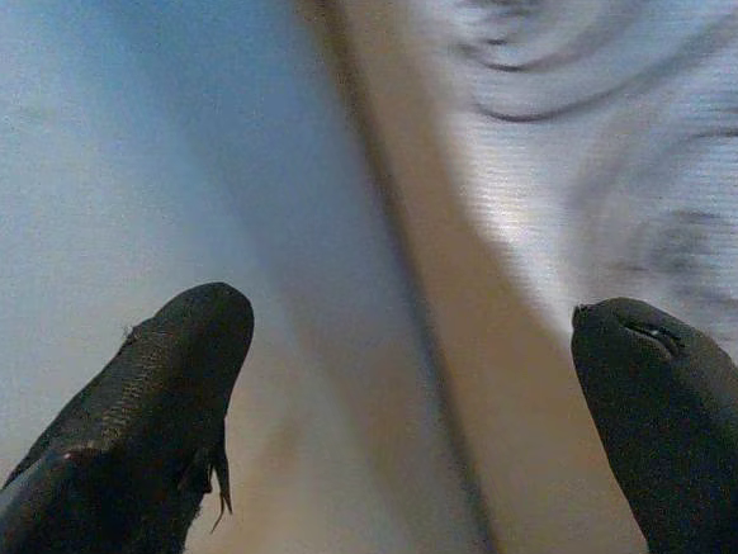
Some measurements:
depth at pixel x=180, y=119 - 18.6 cm.
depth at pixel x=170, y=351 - 7.3 cm.
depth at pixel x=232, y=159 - 20.3 cm.
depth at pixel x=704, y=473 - 6.5 cm.
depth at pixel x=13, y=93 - 14.9 cm.
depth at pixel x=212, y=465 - 8.2 cm.
